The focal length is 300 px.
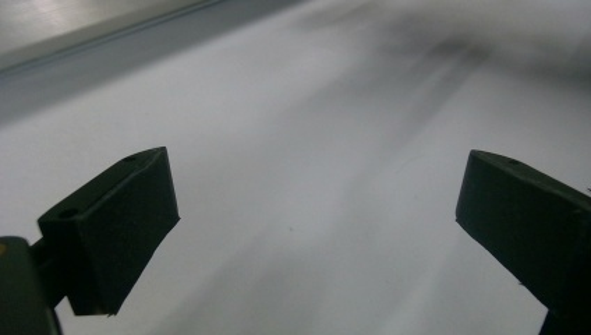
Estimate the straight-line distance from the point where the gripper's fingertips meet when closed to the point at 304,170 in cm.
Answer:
5.4

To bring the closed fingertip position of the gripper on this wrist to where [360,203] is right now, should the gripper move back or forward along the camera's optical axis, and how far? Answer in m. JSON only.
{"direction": "forward", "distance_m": 0.044}

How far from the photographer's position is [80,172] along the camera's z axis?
0.154 metres

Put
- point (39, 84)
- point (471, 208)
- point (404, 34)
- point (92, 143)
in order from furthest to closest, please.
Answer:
point (404, 34), point (39, 84), point (92, 143), point (471, 208)

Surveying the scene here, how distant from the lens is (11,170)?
0.151 metres

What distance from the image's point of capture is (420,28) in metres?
0.270

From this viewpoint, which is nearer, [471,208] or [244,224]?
[471,208]

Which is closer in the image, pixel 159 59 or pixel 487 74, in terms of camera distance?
pixel 159 59

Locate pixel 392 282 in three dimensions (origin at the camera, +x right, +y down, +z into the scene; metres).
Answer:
(0.042, 0.050, 0.132)

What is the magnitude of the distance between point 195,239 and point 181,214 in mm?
15

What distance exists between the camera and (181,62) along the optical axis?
0.704 ft

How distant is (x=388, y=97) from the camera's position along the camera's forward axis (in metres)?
0.209

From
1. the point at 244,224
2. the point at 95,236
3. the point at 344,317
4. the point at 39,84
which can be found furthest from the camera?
the point at 39,84

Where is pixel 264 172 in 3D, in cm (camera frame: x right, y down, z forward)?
(-1.7, 0.2, 16.3)

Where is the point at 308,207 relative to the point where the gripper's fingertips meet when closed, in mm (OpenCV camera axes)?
(-3, 18, 40)

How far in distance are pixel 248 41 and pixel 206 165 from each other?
0.404 ft

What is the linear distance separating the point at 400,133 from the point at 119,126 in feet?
0.553

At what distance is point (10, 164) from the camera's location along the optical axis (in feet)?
0.504

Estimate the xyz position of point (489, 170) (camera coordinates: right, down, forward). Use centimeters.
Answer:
(5.3, 0.1, 8.2)

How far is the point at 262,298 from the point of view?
0.124 meters

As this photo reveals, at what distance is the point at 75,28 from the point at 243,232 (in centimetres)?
18.6

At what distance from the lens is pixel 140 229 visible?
76 mm

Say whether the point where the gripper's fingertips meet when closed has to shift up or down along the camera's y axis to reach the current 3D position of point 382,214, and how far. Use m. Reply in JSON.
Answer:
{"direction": "down", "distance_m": 0.022}

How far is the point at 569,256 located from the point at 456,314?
7.7 centimetres

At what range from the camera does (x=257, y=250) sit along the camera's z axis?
13.6 centimetres

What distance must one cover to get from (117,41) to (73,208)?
21.2 cm
